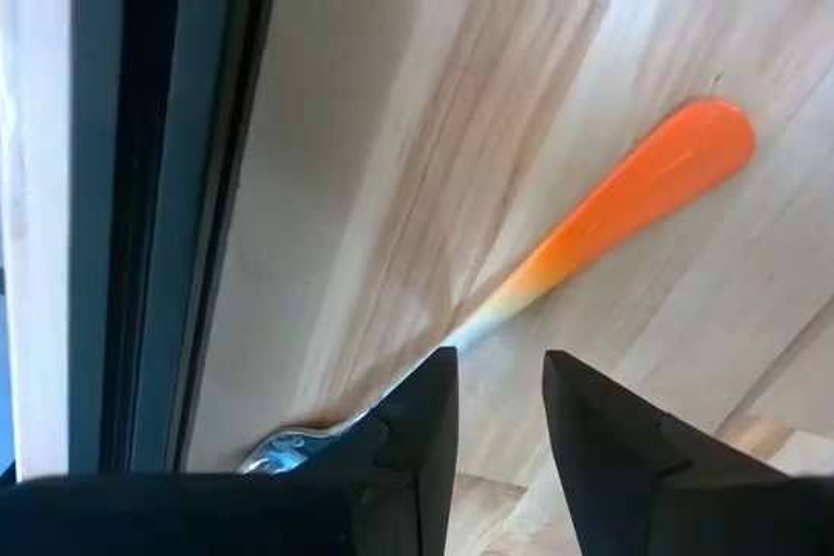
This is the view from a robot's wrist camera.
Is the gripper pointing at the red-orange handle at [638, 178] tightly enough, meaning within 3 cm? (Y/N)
N

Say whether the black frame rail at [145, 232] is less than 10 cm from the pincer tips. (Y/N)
Y

